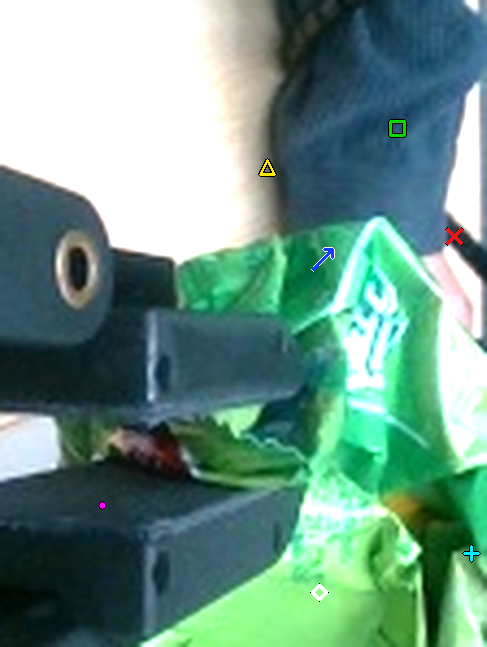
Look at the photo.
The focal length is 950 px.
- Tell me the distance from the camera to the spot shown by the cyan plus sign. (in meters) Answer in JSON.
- {"result_m": 0.129}
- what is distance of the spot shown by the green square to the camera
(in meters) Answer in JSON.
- {"result_m": 0.385}
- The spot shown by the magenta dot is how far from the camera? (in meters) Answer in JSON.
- {"result_m": 0.083}
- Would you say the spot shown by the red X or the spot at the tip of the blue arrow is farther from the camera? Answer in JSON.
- {"result": "spot shown by the red X"}
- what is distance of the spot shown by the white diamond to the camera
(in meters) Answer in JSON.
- {"result_m": 0.124}
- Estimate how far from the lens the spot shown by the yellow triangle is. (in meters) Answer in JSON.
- {"result_m": 0.441}
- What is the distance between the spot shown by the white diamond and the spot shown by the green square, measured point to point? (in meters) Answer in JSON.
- {"result_m": 0.290}
